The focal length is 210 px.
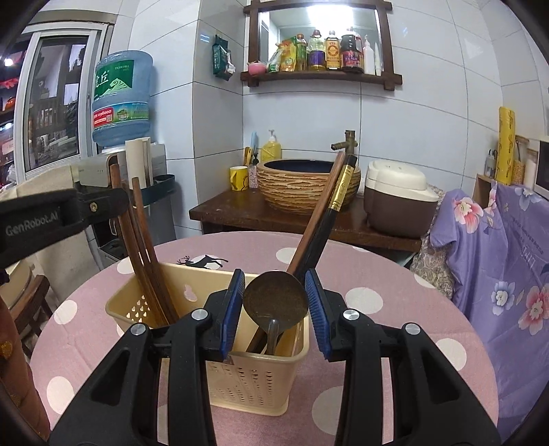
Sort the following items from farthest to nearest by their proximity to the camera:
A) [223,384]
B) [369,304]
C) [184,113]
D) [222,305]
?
[184,113]
[369,304]
[223,384]
[222,305]

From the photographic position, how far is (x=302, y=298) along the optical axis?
4.41 inches

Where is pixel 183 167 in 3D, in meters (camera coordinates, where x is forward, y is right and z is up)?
(0.759, -0.359, 0.211)

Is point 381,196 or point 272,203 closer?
point 381,196

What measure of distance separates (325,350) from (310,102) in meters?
1.03

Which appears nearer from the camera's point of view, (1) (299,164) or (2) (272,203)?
(2) (272,203)

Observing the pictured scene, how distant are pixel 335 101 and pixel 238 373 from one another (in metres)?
1.03

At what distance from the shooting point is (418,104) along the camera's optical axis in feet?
2.32

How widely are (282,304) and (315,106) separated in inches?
38.98

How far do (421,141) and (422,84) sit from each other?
295 mm

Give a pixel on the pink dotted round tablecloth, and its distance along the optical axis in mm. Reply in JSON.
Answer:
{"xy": [400, 300], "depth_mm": 315}

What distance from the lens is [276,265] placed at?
43.1 centimetres

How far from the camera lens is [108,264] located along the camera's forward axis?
73.4 centimetres

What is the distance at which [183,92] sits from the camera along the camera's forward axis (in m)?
0.64

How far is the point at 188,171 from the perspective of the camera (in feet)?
2.48

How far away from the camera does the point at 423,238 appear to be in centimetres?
52.3

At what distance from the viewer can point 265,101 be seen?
94.3cm

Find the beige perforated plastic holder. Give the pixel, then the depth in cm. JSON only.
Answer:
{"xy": [260, 377], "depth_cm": 10.7}

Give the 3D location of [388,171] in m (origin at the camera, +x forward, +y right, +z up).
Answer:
(0.480, 0.292, 0.130)
